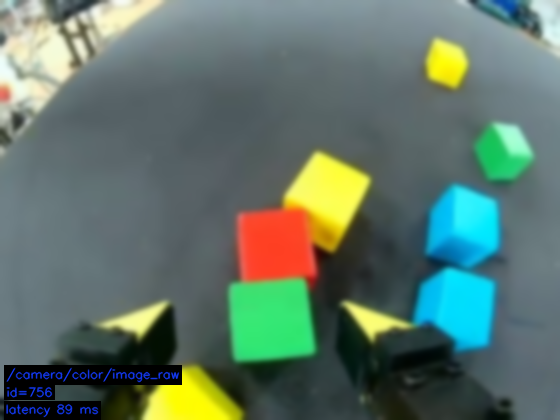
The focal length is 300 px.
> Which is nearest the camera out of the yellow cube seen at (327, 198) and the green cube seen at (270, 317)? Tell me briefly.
The green cube, I think.
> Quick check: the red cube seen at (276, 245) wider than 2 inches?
no
